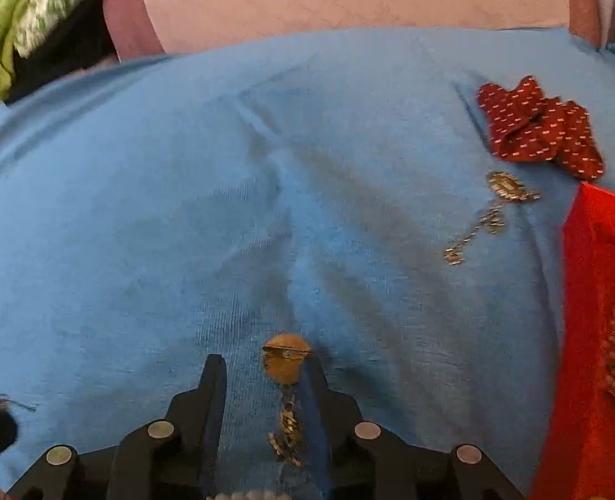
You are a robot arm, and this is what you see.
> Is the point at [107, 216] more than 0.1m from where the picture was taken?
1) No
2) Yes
2
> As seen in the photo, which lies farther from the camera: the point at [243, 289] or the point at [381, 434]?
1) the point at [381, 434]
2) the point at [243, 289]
2
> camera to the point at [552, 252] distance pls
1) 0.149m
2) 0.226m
1
